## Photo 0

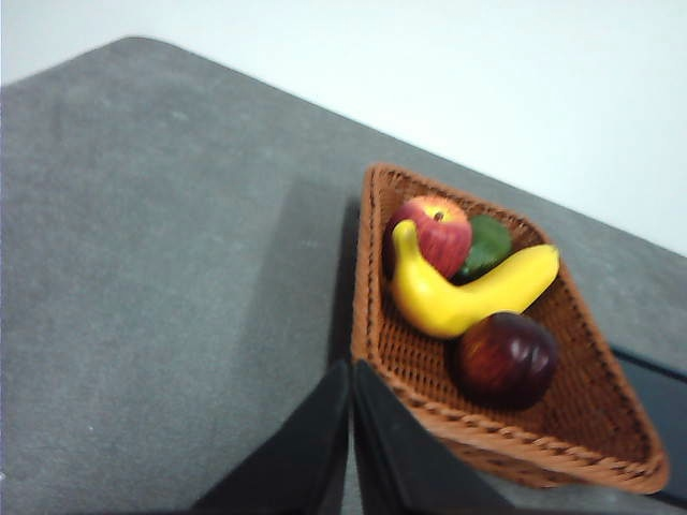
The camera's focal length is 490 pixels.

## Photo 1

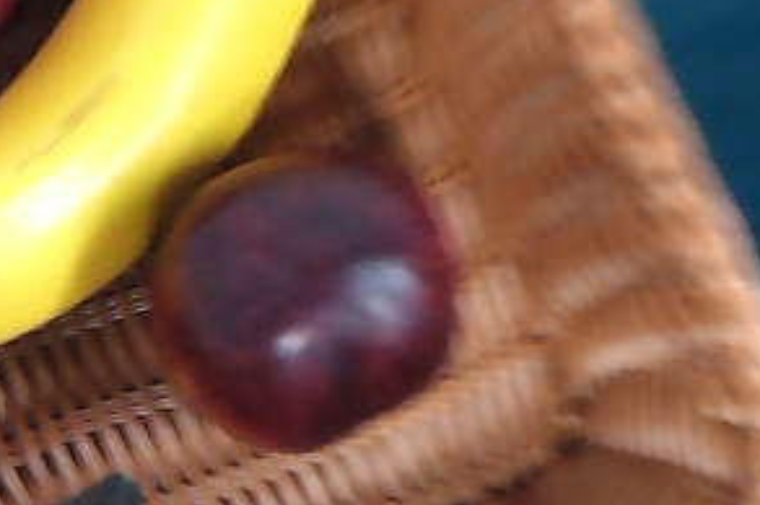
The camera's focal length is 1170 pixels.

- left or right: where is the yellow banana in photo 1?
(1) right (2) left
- 2
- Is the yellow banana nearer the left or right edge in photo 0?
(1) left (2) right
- 2
